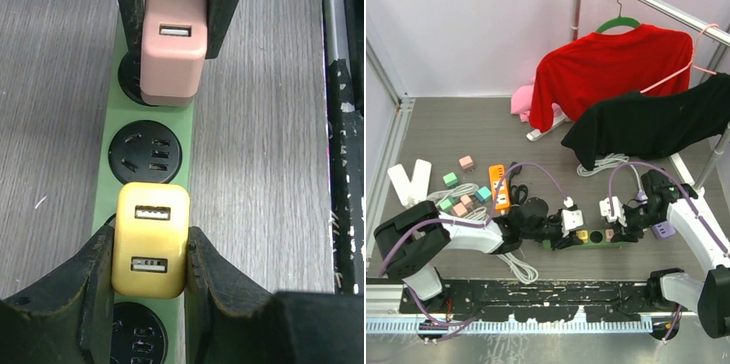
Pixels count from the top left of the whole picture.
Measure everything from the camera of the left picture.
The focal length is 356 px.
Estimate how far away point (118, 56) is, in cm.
18.7
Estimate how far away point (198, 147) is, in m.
0.226
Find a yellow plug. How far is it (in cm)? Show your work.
Pixel: (149, 236)
Edges: (147, 297), (154, 183)
Apparent size = √((154 − 147)² + (297 − 183)²) = 114 px
Actual size ≈ 3.9 cm
Depth = focal length × actual size / apparent size = 356 × 3.9 / 114 = 12.2 cm
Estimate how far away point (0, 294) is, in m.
0.200
